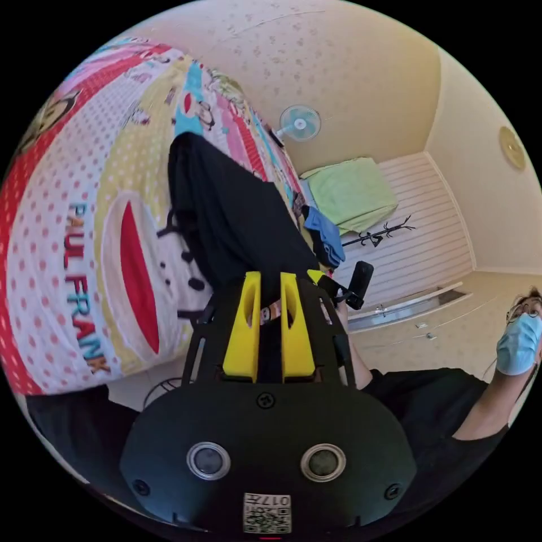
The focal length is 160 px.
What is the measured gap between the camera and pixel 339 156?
1.603 m

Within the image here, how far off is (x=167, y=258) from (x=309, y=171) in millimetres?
2206

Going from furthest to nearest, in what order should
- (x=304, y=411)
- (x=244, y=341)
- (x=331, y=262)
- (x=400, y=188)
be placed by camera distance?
(x=400, y=188) → (x=331, y=262) → (x=244, y=341) → (x=304, y=411)

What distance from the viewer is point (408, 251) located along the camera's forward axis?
5.702ft

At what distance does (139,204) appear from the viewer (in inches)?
5.49

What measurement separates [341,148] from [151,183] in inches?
85.89

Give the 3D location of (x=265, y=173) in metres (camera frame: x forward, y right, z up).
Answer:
(0.590, -0.030, 0.433)

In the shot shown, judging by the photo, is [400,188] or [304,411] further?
[400,188]

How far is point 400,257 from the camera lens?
1.804 meters

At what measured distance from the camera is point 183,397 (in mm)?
43

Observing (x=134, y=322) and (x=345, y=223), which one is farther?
(x=345, y=223)

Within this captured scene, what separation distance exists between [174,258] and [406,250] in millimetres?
2557

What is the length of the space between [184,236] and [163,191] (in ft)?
0.250

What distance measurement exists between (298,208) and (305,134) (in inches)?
34.01

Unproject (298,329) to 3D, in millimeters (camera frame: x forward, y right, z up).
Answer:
(78, 13, -27)

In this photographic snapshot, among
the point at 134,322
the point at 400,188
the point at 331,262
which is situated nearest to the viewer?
the point at 134,322

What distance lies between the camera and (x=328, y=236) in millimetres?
758

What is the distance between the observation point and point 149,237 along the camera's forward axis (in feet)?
0.484

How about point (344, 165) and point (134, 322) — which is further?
point (344, 165)

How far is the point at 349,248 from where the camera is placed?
6.924 feet

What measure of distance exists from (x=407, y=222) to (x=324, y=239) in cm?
194.0

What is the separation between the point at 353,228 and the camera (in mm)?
1876

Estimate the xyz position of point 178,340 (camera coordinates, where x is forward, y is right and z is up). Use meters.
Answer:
(0.159, -0.111, -0.074)
